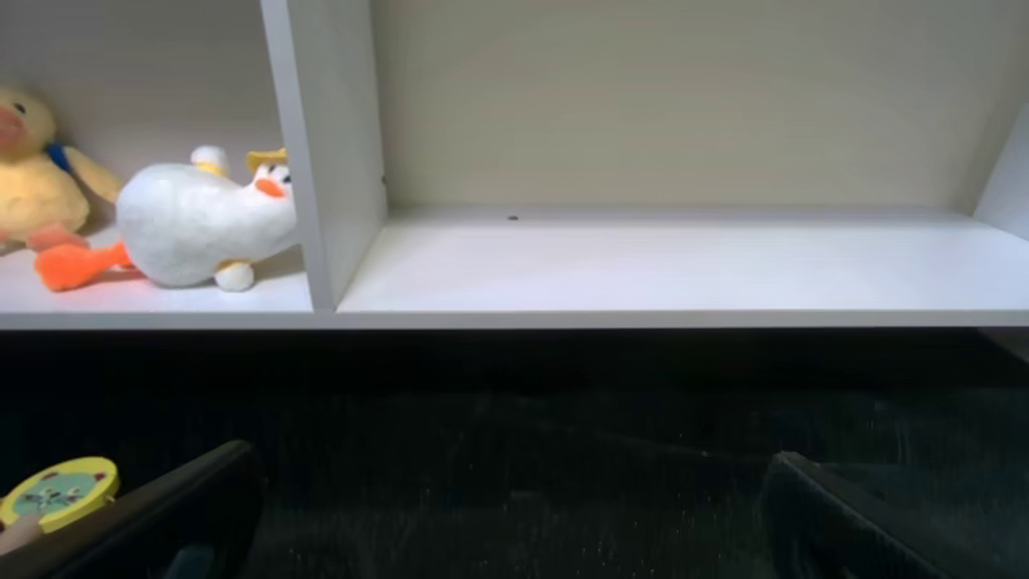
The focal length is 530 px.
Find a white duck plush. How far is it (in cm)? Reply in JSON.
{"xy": [204, 224], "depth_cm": 31.4}
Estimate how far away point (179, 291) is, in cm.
33.2
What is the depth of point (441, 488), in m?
0.308
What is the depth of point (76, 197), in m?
0.399
